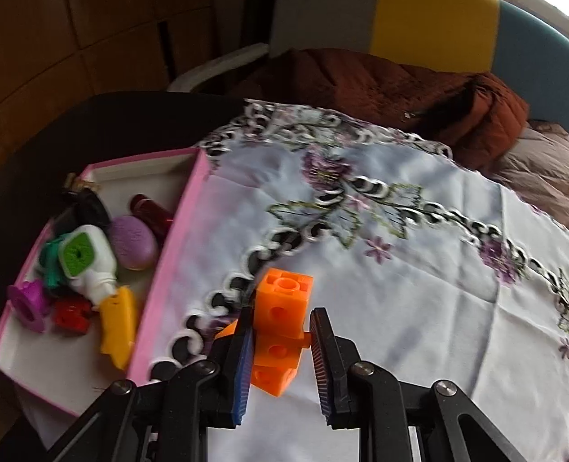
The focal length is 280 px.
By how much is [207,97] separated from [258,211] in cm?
34.9

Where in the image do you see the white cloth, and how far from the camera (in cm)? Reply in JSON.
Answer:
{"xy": [419, 288], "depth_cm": 21.8}

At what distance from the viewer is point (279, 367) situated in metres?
0.11

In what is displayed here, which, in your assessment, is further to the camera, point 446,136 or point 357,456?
point 446,136

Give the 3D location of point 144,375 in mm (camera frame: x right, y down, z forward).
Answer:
(-102, 104, 162)

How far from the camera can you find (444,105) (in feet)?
1.61

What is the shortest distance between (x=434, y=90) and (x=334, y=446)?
66.2cm

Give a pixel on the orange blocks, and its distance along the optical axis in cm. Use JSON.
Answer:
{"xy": [280, 324], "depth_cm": 10.7}

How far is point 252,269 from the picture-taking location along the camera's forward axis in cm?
24.0

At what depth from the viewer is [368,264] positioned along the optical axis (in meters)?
0.23

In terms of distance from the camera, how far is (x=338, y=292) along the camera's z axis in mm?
217

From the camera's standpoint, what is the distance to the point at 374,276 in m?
0.23

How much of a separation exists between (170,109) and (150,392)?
0.53 meters

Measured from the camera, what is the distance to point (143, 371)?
0.16m

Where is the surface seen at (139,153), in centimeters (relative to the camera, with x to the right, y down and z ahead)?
(-22.2, -12.1, 37.2)

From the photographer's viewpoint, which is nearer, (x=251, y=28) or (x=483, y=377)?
(x=483, y=377)

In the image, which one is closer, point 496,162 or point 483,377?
point 483,377

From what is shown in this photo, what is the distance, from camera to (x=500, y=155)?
17.20 inches

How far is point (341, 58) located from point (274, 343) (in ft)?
2.48
